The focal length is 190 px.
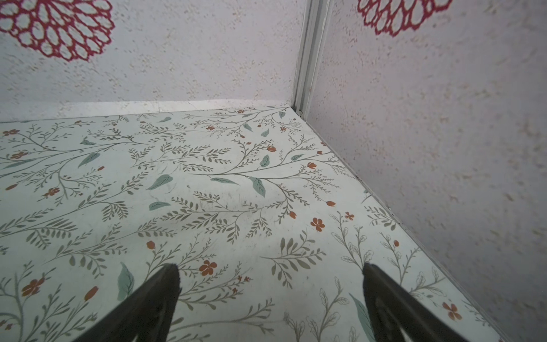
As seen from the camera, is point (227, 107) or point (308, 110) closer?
point (227, 107)

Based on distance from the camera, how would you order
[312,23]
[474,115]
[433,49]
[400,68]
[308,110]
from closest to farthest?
1. [474,115]
2. [433,49]
3. [400,68]
4. [312,23]
5. [308,110]

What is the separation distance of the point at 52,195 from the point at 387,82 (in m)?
0.47

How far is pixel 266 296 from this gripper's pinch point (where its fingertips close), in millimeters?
95

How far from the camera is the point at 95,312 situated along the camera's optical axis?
5.90 inches

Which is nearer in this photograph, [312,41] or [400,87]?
[400,87]

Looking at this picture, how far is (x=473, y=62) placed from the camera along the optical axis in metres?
0.20

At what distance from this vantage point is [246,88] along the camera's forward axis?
0.47 metres

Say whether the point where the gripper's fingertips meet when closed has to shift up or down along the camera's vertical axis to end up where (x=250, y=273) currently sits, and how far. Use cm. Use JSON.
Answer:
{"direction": "down", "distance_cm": 4.5}

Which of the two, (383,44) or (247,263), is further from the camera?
(383,44)

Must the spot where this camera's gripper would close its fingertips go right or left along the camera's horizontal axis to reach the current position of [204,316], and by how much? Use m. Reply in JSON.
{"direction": "left", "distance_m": 0.054}

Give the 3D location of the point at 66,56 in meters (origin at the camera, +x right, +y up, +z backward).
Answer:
(-0.363, 0.182, -0.336)

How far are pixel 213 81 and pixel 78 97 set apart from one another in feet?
0.86

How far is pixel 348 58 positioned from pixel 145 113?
1.420 feet

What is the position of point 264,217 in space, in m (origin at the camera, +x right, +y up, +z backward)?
(-0.009, -0.057, -0.230)

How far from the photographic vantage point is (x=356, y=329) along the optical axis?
0.16 metres

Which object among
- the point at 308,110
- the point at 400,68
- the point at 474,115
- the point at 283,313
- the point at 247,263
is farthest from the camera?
the point at 308,110

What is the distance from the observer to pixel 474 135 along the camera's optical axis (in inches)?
8.36

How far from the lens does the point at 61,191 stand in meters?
0.23

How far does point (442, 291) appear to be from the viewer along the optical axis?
18.7 cm

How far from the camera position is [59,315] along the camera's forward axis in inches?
5.76

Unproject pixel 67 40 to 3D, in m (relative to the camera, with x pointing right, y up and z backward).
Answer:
(-0.350, 0.202, -0.325)

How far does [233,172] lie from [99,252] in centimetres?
16.4

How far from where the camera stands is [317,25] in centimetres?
41.1

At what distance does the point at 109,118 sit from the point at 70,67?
10.5 cm

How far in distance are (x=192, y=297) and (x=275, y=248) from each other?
0.280 ft

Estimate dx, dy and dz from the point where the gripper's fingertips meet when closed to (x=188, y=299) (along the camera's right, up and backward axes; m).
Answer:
(-0.070, -0.055, -0.068)
